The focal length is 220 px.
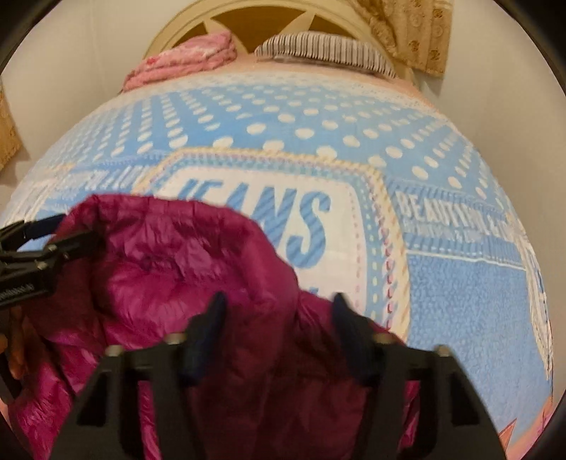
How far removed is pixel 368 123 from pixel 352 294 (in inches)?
13.35

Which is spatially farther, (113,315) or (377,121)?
(377,121)

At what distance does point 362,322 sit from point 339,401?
0.172 ft

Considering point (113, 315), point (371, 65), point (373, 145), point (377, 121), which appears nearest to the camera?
point (113, 315)

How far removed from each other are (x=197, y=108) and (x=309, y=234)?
1.286 ft

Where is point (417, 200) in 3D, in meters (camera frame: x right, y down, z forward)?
(0.172, -0.048, 0.221)

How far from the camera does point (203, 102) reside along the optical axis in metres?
0.403

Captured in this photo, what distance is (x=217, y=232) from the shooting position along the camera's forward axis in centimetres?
13.9

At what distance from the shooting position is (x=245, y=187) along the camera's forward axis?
8.89 inches

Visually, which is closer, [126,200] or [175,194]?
[126,200]

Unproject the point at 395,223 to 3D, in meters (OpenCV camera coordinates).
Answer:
(0.122, -0.017, 0.198)

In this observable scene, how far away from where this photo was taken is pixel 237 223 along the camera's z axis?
0.410ft

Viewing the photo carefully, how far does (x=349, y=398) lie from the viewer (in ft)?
0.295

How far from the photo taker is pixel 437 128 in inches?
15.14

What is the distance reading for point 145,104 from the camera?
463 millimetres

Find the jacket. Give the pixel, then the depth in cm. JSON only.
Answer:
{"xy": [169, 268], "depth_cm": 15.2}

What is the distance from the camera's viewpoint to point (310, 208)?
20.8 centimetres

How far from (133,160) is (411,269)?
1.297ft
